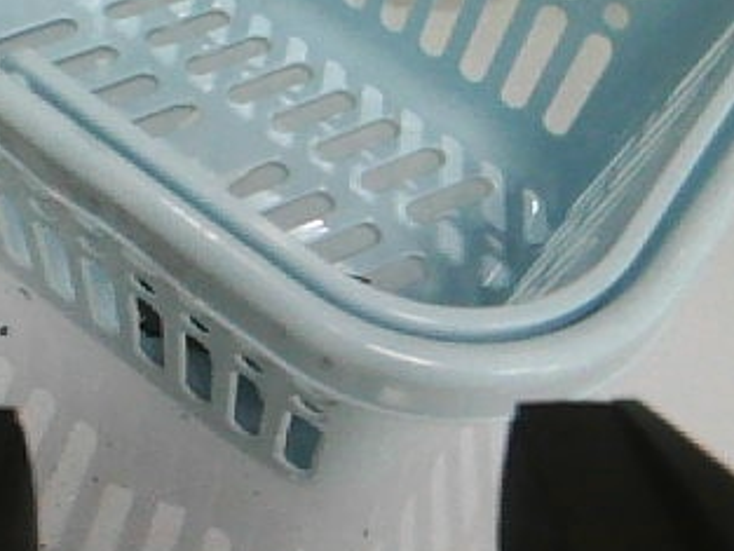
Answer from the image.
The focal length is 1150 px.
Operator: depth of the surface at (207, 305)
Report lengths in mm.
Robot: 238
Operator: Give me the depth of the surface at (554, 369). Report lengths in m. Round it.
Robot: 0.22
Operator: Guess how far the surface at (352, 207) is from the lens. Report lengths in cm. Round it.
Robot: 44
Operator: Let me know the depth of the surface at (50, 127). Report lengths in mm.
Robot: 230
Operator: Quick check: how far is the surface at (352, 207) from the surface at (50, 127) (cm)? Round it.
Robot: 22
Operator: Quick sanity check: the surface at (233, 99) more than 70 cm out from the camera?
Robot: no
